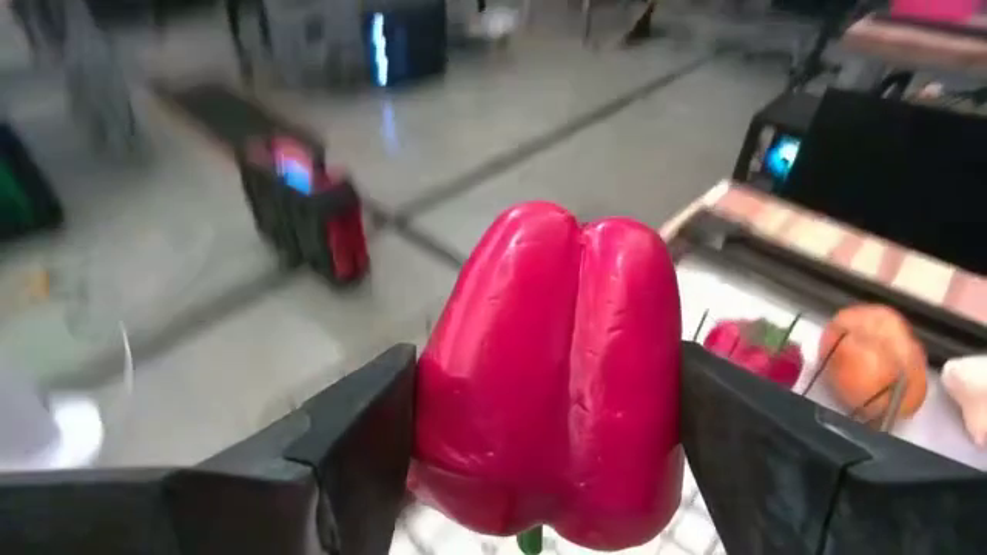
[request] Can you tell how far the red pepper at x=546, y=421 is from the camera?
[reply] Depth: 9.4 centimeters.
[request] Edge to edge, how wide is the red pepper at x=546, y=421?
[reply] Around 5.1 centimeters across.
